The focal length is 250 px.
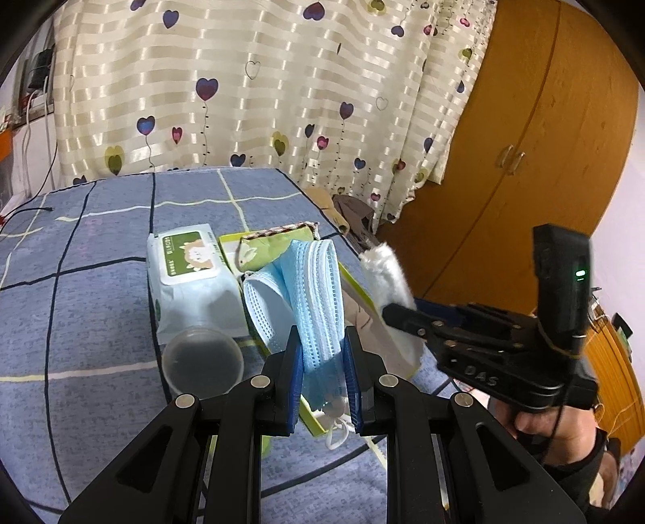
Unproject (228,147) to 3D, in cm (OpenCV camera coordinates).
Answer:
(-25.3, -33.9, 59.2)

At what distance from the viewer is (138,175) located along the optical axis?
430 millimetres

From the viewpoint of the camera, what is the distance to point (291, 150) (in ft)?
2.24

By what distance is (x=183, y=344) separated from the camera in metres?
0.18

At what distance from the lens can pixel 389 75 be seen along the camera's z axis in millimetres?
617

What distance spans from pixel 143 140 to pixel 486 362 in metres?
0.68

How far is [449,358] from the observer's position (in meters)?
0.12

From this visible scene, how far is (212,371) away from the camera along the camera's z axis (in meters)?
0.18

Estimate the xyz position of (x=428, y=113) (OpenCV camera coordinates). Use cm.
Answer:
(40.0, -58.2, 72.4)

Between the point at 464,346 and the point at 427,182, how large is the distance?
1.00 m

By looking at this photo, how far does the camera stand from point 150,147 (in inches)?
17.07

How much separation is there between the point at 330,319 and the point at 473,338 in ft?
0.32

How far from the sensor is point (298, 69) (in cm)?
50.4

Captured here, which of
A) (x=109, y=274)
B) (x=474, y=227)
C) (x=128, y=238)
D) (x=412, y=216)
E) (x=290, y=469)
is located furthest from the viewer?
(x=412, y=216)

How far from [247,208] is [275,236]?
171mm

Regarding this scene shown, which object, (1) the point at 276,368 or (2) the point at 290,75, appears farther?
(2) the point at 290,75

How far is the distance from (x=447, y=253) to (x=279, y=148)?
0.77 m

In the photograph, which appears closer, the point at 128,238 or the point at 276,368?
the point at 276,368

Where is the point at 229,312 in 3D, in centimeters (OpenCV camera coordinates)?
(-9.1, 4.2, 23.2)

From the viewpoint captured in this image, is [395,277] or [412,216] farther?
[412,216]

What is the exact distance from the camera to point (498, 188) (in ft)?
2.34

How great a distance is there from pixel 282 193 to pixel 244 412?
1.726ft

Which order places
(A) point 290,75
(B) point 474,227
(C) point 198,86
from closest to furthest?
1. (C) point 198,86
2. (A) point 290,75
3. (B) point 474,227
